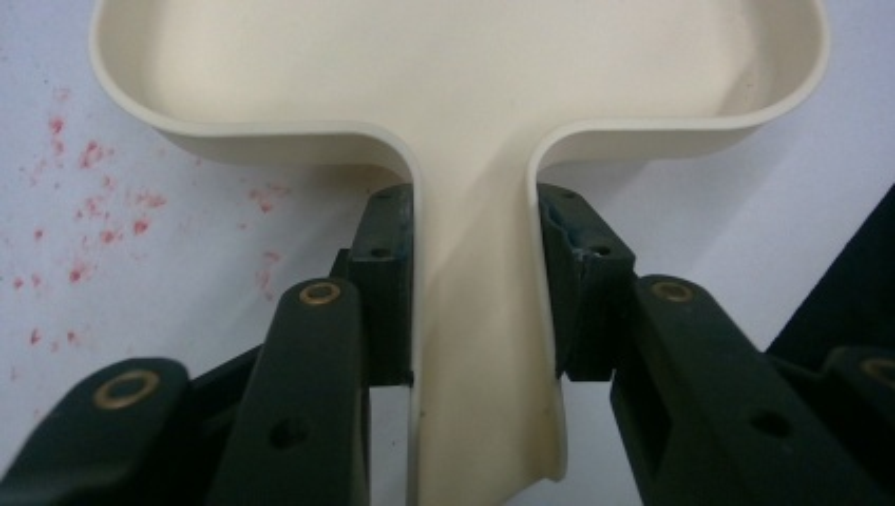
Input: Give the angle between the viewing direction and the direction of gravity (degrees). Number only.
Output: 2
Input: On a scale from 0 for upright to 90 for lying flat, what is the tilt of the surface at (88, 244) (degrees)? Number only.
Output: 90
